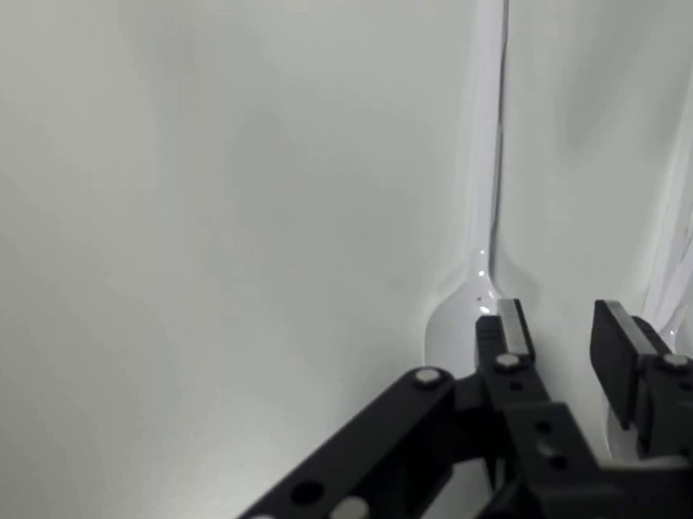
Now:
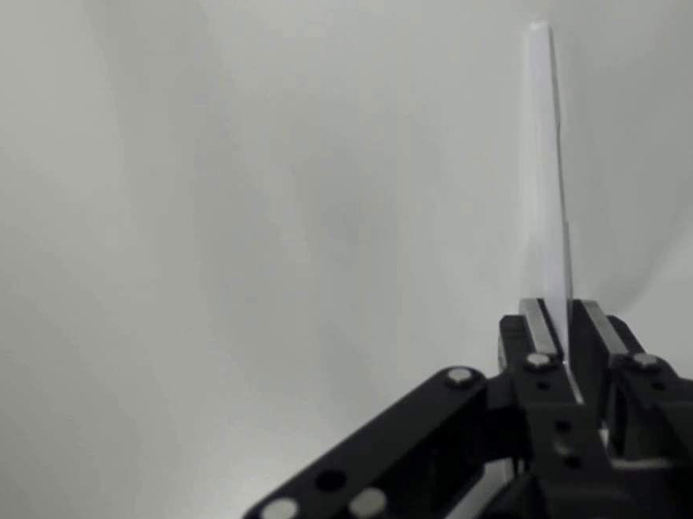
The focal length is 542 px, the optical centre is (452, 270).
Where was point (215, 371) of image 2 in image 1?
[158, 277]
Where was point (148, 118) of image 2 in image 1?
[82, 42]
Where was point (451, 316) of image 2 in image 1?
[365, 221]
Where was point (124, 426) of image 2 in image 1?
[78, 331]
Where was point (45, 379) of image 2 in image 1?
[1, 289]
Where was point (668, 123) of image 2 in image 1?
[539, 46]
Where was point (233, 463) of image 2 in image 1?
[180, 361]
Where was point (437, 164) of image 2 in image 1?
[345, 83]
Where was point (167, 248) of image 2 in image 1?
[107, 164]
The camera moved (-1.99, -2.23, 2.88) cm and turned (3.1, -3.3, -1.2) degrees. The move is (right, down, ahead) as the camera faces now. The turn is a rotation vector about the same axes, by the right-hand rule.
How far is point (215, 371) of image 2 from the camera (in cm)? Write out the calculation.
Match in image 1: (158, 277)
Lens distortion: small
Without the rotation = (158, 277) rotated by (-3.1, 3.3, 1.2) degrees = (196, 300)
Shift in y = 300 - 371 = -71 px
Pixels from centre = 300 - 270 = 30 px
Depth = (focal length * move down - pixels from centre * move ahead) / shift = (542 * (-2.23) - 30 * 2.88) / (-71) = (-1208.66 - 86.4) / (-71) = -1295.06 / (-71) = 18.2 cm
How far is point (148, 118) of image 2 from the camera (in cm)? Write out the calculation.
Match in image 1: (82, 42)
Lens distortion: small
Without the rotation = (82, 42) rotated by (-3.1, 3.3, 1.2) degrees = (137, 76)
Shift in y = 76 - 118 = -42 px
Pixels from centre = 76 - 270 = -194 px
Depth = (focal length * move down - pixels from centre * move ahead) / shift = (542 * (-2.23) - (-194) * 2.88) / (-42) = (-1208.66 - (-558.72)) / (-42) = -649.94 / (-42) = 15.5 cm
